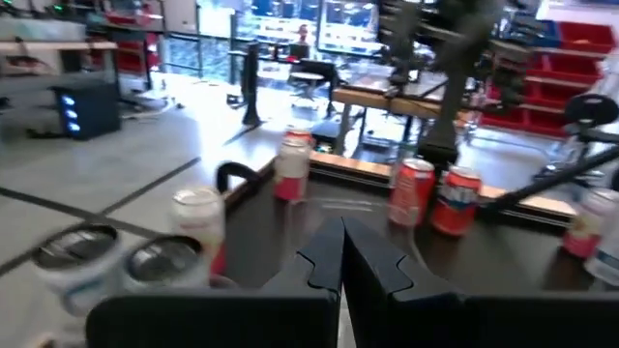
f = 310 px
1. What's the grasp width for the red soda can at (458, 193)? Answer in m.
0.067 m.
2. How long is the red soda can at (458, 193), as best you can tell? Answer in m.
0.129 m.
3. Which is nearer to the camera, would you say: the white can at (198, 207) or the red soda can at (458, 193)?
The white can.
